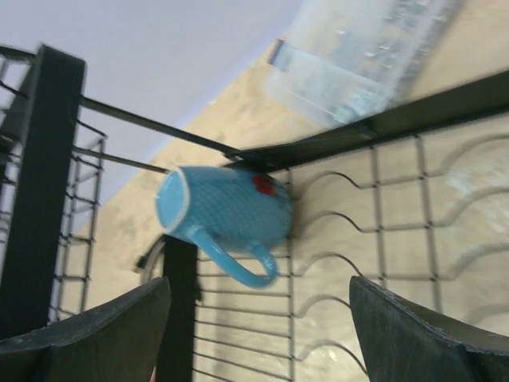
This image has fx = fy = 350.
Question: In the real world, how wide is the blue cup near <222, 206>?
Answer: 11.3 centimetres.

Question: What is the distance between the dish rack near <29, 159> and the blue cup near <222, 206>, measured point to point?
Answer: 15.8 centimetres.

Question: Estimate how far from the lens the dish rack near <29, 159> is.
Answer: 13.2 centimetres.

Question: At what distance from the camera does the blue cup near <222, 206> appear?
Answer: 27.8 centimetres.

